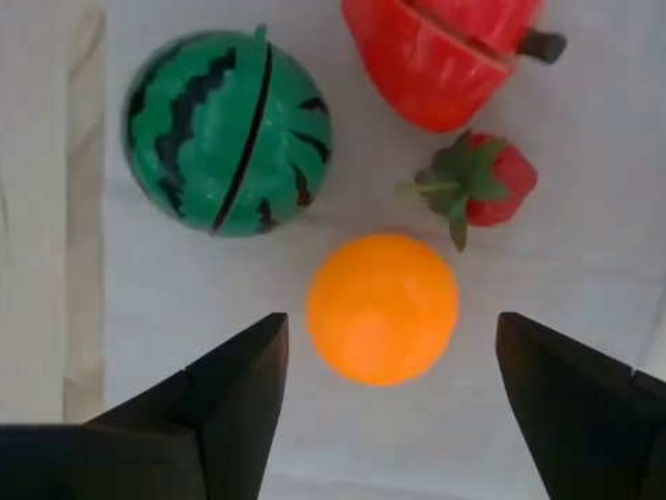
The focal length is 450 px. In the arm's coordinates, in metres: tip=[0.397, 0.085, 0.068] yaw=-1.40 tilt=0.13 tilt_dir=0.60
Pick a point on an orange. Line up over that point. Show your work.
Orange: at (383, 296)
Spot straight below the gripper: (396, 284)
Gap right in the image ≈ -0.004 m
Gap up in the image ≈ -0.003 m
Image right, in the arm's axes = (cos(yaw), sin(yaw)) = (cos(-1.40), sin(-1.40)) = (0.170, -0.985)
Image up, in the arm's axes = (-sin(yaw), cos(yaw)) = (0.985, 0.170)
Move = gap right × image right + gap up × image up = -0.004 × (0.170, -0.985) + (-0.003) × (0.985, 0.170) = (-0.004, 0.003) m
Goal = tip + move = (0.397, 0.085) + (-0.004, 0.003) = (0.393, 0.088) m
Distance to move = √((-0.004)² + 0.003²) = 0.005 m
Lined up before moving (within 0.02 m)? 0.005 < 0.02, so yes
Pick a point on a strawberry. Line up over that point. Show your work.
Strawberry: at (476, 182)
Spot straight below the gripper: (396, 284)
Gap right in the image ≈ 0.025 m
Gap up in the image ≈ 0.031 m
Image right, in the arm's axes = (cos(yaw), sin(yaw)) = (cos(-1.40), sin(-1.40)) = (0.170, -0.985)
Image up, in the arm's axes = (-sin(yaw), cos(yaw)) = (0.985, 0.170)
Move = gap right × image right + gap up × image up = 0.025 × (0.170, -0.985) + 0.031 × (0.985, 0.170) = (0.035, -0.019) m
Goal = tip + move = (0.397, 0.085) + (0.035, -0.019) = (0.432, 0.066) m
Distance to move = √(0.035² + (-0.019)²) = 0.040 m
Lined up before moving (within 0.02 m)? 0.040 ≥ 0.02, so no
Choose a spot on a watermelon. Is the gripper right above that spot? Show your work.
Watermelon: at (226, 117)
Spot straight below the gripper: (396, 284)
Gap right in the image ≈ -0.044 m
Gap up in the image ≈ 0.049 m
Image right, in the arm's axes = (cos(yaw), sin(yaw)) = (cos(-1.40), sin(-1.40)) = (0.170, -0.985)
Image up, in the arm's axes = (-sin(yaw), cos(yaw)) = (0.985, 0.170)
Move = gap right × image right + gap up × image up = -0.044 × (0.170, -0.985) + 0.049 × (0.985, 0.170) = (0.041, 0.052) m
Goal = tip + move = (0.397, 0.085) + (0.041, 0.052) = (0.438, 0.137) m
Distance to move = √(0.041² + 0.052²) = 0.066 m
Lined up (within 0.02 m)? 0.066 ≥ 0.02, so no
